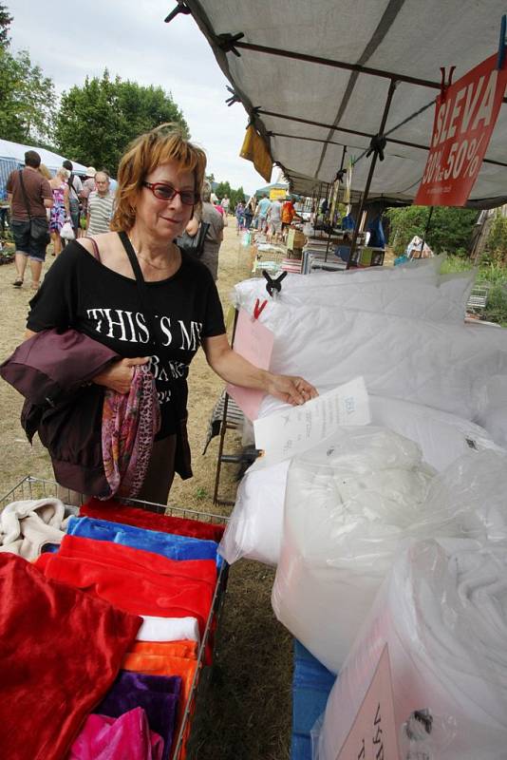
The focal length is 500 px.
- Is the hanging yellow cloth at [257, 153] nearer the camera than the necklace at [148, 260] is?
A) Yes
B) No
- B
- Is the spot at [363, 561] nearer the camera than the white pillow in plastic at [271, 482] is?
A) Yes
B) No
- A
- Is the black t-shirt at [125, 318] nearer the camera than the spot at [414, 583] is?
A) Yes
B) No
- B
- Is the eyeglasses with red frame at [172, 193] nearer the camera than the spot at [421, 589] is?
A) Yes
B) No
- B
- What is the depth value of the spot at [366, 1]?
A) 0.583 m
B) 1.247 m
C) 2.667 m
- B
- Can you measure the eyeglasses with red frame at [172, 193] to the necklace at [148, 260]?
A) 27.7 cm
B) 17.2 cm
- B
